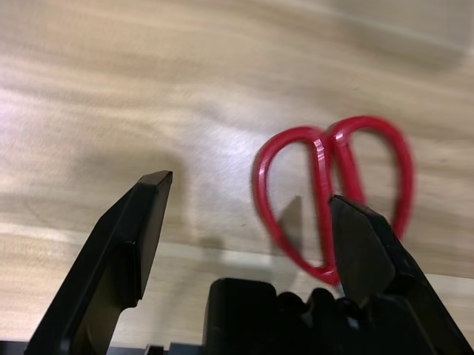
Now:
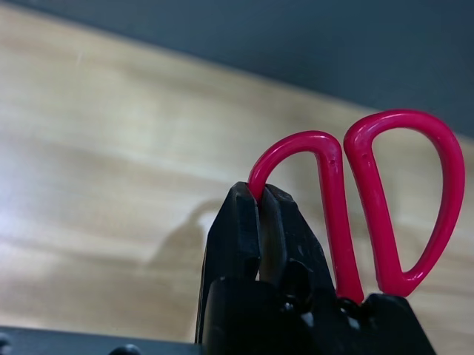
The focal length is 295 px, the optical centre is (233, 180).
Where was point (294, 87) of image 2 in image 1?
out of view
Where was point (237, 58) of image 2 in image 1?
out of view
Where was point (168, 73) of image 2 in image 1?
out of view
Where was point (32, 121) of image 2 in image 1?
out of view
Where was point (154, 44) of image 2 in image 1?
out of view
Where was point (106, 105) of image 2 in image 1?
out of view
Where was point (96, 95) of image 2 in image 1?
out of view
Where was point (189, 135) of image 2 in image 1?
out of view
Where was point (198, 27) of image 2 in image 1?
out of view
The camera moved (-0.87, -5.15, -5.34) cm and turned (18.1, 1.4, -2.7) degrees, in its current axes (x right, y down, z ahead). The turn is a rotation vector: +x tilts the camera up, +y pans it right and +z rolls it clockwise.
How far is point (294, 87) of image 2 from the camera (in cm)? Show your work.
Same point in image 1: out of view, so can't triangulate
Estimated depth ≈ 25.5 cm
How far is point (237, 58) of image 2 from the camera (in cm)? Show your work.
Same point in image 1: out of view, so can't triangulate
Estimated depth ≈ 23.3 cm
